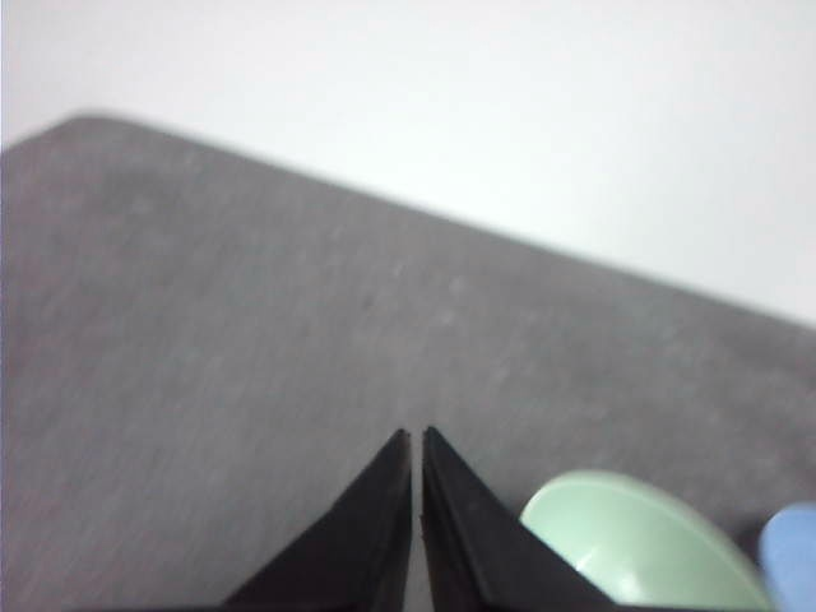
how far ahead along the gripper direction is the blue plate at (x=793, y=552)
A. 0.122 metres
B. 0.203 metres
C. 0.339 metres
B. 0.203 metres
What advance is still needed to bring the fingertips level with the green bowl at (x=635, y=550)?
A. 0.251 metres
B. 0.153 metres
B. 0.153 metres
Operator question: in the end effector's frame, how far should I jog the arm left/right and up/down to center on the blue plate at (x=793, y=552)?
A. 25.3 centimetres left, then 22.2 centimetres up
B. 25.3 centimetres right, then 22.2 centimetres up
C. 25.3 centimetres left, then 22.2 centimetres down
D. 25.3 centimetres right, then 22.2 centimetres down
D. 25.3 centimetres right, then 22.2 centimetres down
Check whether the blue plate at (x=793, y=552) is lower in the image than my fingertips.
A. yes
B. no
A. yes
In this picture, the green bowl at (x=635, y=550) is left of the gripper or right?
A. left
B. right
B. right
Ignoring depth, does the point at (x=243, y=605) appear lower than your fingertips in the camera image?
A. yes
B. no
A. yes
